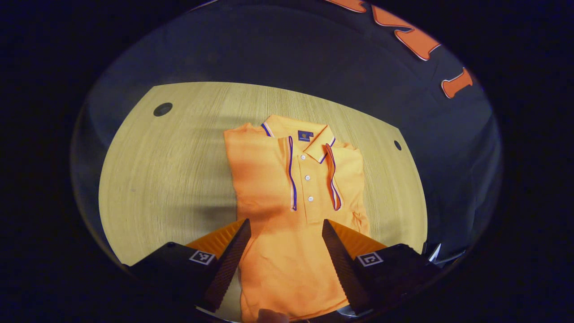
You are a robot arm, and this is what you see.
Of the two, pixel (227, 238) and pixel (255, 177), which one is farther back? Return JSON.
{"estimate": "pixel (255, 177)"}

Can you tell how much farther the camera is from pixel (219, 90) than from pixel (167, 181) in cm? Return JSON.
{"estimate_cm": 13}

At what distance from the camera does pixel (301, 119) appear in cm? Return JSON.
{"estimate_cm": 35}

Could you check if pixel (191, 127) is closer to the camera than 51 cm? Return JSON.
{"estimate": true}

How far away does pixel (320, 241) sit from the point where this was shot in cm? Return JSON.
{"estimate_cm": 21}

How far do you reckon pixel (227, 238) is from pixel (191, 127) in cm? Return JSON.
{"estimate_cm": 26}

